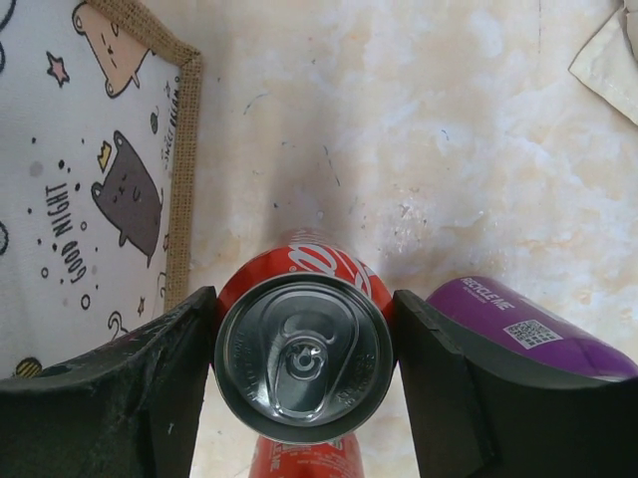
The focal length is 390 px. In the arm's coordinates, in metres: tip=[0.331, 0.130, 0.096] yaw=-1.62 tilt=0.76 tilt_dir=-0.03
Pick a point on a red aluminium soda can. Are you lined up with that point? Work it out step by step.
Red aluminium soda can: at (302, 360)
Where the gripper would land if lowered vertically: (309, 295)
Offset right in the image: about -0.001 m
Offset up in the image: about -0.012 m
Image right, in the arm's axes = (cos(yaw), sin(yaw)) = (cos(-1.62), sin(-1.62)) = (-0.049, -0.999)
Image up, in the arm's axes = (-sin(yaw), cos(yaw)) = (0.999, -0.049)
Move = offset right * image right + offset up * image up = -0.001 * (-0.049, -0.999) + (-0.012) * (0.999, -0.049) = (-0.012, 0.002) m
Target = tip + move = (0.331, 0.130) + (-0.012, 0.002) = (0.319, 0.132) m
Length of the move = sqrt((-0.012)^2 + 0.002^2) = 0.012 m
Lined up (within 0.02 m)? 0.012 < 0.02, so yes
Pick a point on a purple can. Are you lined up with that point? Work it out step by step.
Purple can: at (528, 334)
Where the gripper would land if lowered vertically: (309, 295)
Offset right in the image: about 0.082 m
Offset up in the image: about -0.013 m
Image right, in the arm's axes = (cos(yaw), sin(yaw)) = (cos(-1.62), sin(-1.62)) = (-0.049, -0.999)
Image up, in the arm's axes = (-sin(yaw), cos(yaw)) = (0.999, -0.049)
Move = offset right * image right + offset up * image up = 0.082 * (-0.049, -0.999) + (-0.013) * (0.999, -0.049) = (-0.017, -0.081) m
Target = tip + move = (0.331, 0.130) + (-0.017, -0.081) = (0.314, 0.049) m
Length of the move = sqrt((-0.017)^2 + (-0.081)^2) = 0.083 m
Lined up (within 0.02 m)? 0.083 >= 0.02, so no
